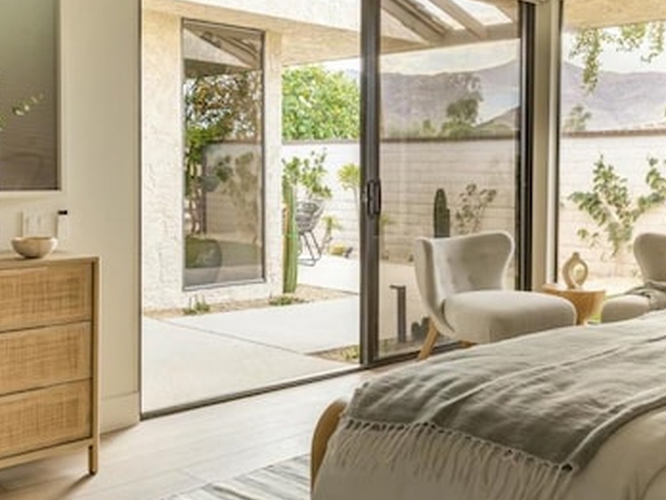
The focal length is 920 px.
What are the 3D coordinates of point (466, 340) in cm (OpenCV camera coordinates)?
(69, 47, 472)

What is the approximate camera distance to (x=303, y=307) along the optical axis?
25.1 ft

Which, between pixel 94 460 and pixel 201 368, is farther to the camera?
pixel 201 368

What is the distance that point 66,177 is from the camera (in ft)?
13.0

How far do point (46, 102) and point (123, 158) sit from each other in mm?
444

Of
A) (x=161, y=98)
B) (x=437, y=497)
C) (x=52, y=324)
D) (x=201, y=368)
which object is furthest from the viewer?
(x=161, y=98)

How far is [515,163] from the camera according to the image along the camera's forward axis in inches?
249

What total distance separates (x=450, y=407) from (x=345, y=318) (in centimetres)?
515

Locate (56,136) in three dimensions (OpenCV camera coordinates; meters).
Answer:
(-1.12, -0.46, 3.88)

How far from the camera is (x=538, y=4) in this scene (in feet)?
20.7

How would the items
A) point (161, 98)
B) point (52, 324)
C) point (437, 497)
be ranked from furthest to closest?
point (161, 98) → point (52, 324) → point (437, 497)

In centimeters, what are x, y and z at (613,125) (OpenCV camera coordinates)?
(194, -86, 621)

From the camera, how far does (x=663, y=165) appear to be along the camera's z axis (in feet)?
19.8

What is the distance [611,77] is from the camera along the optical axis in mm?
6193

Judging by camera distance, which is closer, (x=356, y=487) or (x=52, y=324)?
(x=356, y=487)

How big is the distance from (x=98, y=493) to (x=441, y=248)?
236 cm

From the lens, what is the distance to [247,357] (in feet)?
19.3

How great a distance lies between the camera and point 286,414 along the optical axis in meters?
4.45

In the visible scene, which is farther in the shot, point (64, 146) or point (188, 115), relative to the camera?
point (188, 115)

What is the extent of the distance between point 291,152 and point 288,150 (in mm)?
48

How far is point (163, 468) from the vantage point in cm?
365

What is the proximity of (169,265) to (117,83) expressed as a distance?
3.00 metres

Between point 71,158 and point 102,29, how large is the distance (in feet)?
1.89
